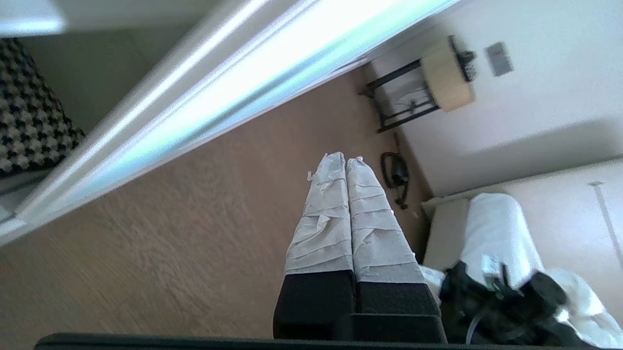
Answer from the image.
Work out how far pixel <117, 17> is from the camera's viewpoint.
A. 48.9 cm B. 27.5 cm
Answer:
B. 27.5 cm
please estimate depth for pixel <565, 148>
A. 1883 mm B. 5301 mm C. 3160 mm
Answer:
A. 1883 mm
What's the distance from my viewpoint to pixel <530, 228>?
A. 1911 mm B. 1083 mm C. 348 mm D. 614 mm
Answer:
A. 1911 mm
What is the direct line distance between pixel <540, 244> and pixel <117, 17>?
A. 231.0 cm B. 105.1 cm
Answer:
A. 231.0 cm
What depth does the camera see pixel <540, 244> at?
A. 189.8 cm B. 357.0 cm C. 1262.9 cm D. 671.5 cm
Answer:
A. 189.8 cm
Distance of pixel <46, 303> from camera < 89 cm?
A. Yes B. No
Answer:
A. Yes
